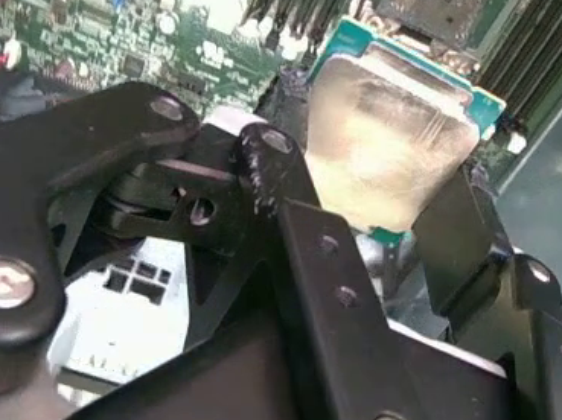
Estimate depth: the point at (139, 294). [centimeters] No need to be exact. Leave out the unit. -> 34
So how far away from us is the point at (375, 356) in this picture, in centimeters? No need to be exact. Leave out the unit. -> 7
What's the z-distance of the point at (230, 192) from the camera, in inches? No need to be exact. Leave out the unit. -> 4
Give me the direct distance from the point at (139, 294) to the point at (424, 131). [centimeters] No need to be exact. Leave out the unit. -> 24
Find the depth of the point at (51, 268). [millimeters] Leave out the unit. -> 68
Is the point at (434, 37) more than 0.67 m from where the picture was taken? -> No
